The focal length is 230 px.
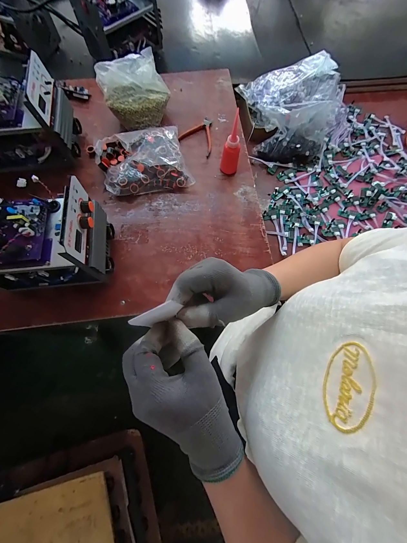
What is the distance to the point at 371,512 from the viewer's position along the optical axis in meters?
0.134

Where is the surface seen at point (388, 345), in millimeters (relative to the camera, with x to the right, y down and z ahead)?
(138, 55, 169)

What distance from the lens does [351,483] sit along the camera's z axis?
0.475ft

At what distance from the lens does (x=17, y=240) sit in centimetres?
41.5

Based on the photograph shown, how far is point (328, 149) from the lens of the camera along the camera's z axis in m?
0.777

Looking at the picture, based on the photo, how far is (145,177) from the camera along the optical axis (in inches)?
23.07

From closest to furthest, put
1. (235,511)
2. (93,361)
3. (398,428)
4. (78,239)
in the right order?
(398,428) < (235,511) < (78,239) < (93,361)

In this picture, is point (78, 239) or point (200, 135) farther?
point (200, 135)

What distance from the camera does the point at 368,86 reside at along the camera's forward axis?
2.860 ft

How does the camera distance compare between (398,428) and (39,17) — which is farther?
(39,17)

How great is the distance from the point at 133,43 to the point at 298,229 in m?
0.876

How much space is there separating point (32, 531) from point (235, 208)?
39.91 inches

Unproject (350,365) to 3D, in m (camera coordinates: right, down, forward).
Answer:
(0.118, 0.075, 0.181)

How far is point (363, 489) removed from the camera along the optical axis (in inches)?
5.50

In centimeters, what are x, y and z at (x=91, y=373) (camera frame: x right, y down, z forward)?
(-57.4, 52.1, 115.5)

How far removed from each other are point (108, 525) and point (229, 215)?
0.885 metres

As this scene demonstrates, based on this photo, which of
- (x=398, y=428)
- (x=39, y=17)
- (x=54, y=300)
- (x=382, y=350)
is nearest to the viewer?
(x=398, y=428)

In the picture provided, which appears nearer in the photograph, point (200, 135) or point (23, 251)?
point (23, 251)

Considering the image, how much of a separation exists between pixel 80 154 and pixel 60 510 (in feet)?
3.187

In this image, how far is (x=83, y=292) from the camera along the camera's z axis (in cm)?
53.9

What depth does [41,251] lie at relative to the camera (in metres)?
0.415

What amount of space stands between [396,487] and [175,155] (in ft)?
2.189

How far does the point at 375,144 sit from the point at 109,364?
1468 millimetres
